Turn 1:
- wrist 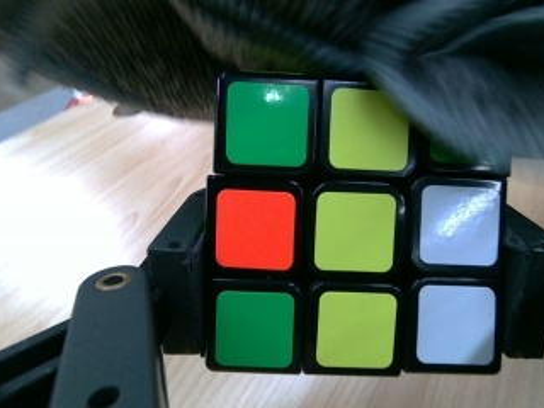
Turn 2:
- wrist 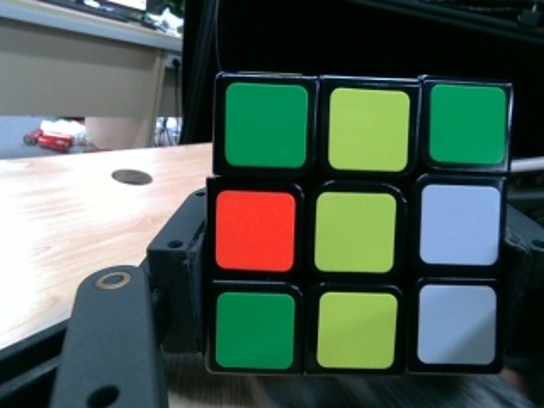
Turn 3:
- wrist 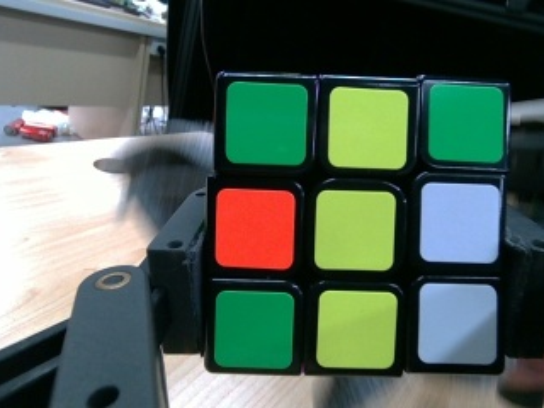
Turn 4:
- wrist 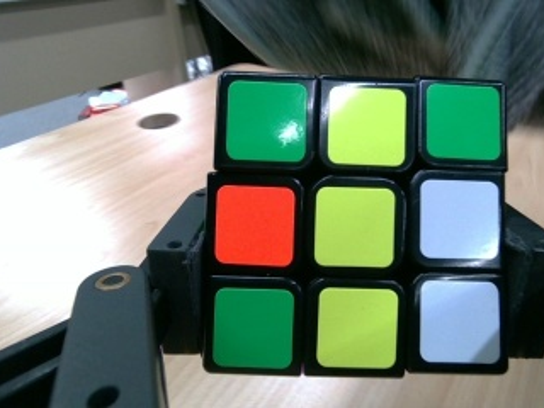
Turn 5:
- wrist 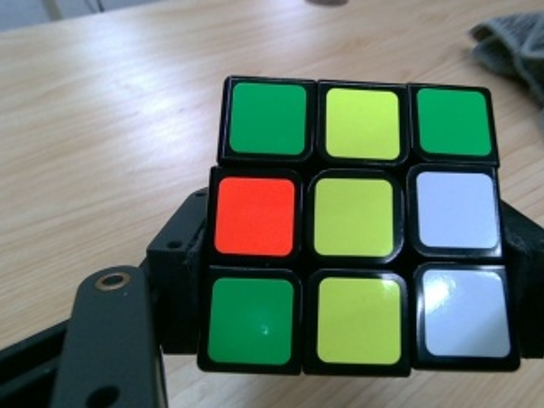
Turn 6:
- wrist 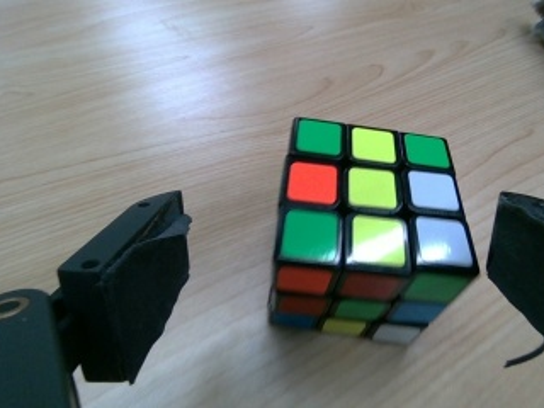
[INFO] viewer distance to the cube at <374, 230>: 4.2 inches
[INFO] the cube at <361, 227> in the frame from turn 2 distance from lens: 2.9 inches
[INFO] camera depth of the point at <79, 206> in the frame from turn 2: 15.4 inches
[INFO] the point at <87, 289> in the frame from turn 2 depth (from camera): 2.9 inches
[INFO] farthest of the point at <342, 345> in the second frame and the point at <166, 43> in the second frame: The point at <166, 43> in the second frame
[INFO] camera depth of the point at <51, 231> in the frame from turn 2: 13.5 inches
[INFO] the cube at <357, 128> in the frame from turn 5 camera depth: 3.0 inches
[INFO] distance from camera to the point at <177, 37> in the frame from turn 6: 10.2 inches
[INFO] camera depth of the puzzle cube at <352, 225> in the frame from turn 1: 2.9 inches
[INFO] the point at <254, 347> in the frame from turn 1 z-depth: 3.0 inches
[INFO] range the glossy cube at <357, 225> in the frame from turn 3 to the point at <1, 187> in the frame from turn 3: 15.9 inches
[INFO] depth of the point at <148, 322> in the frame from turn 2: 2.4 inches
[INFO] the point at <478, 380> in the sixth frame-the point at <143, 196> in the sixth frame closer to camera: The point at <478, 380> in the sixth frame
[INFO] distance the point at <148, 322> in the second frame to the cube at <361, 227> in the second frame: 1.7 inches
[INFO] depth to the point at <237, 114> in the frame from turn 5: 3.1 inches
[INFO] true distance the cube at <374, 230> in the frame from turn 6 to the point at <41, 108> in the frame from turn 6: 7.8 inches
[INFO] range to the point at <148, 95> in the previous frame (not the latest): 10.7 inches
